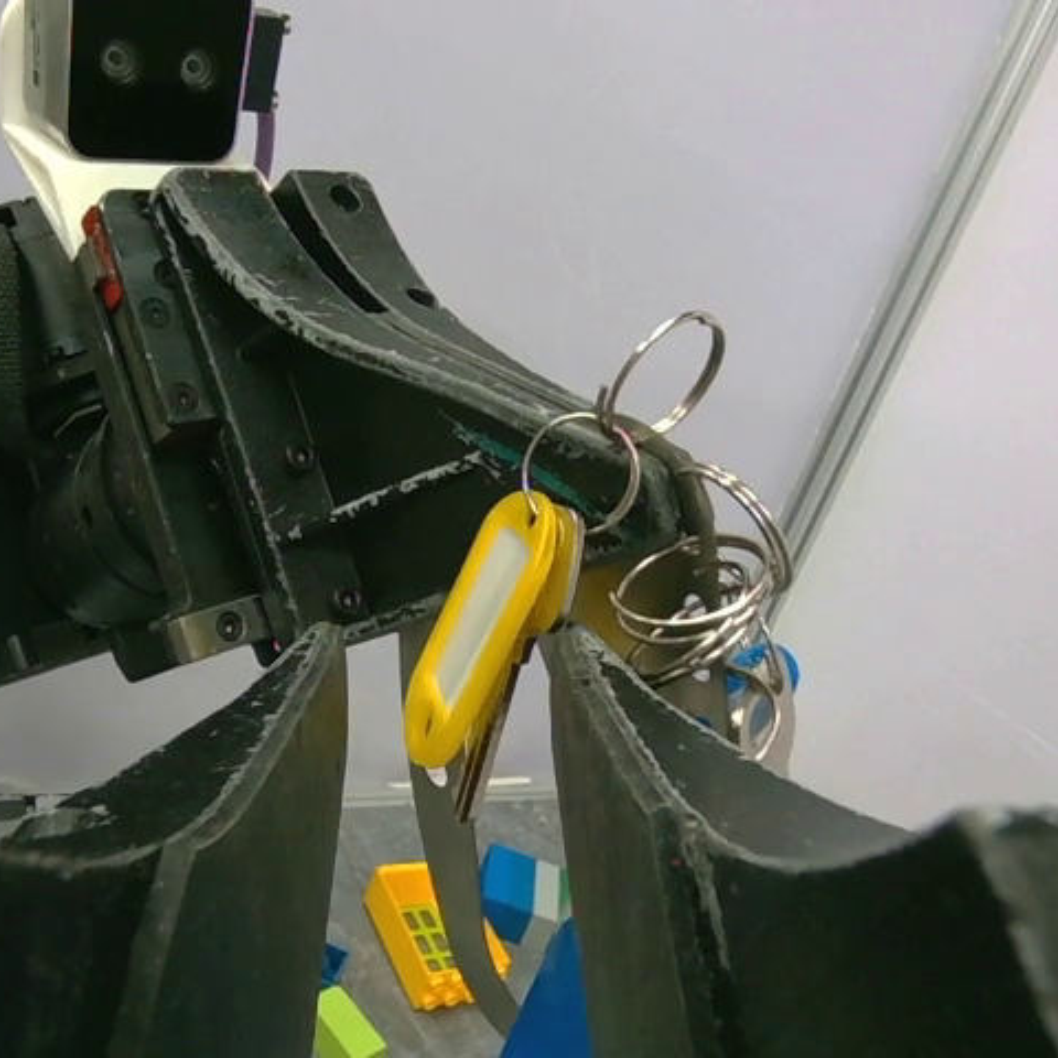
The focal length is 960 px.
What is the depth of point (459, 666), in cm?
14.9
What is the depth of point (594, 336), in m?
0.770
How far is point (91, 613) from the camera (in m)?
0.267
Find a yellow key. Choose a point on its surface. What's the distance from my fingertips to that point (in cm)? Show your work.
Where the fingertips would meet: pixel (448, 639), depth: about 15.0 cm
Yellow key: pixel (479, 638), depth: about 14.7 cm
Forward = object depth - fingertip depth = 14.7 - 15.0 = -0.3 cm
Right of the fingertips: about 0.5 cm
Down from the fingertips: about 0.0 cm
Distance = sqrt(forward^2 + right^2 + down^2) = sqrt((-0.3)^2 + 0.5^2 + 0.0^2) = 0.6 cm
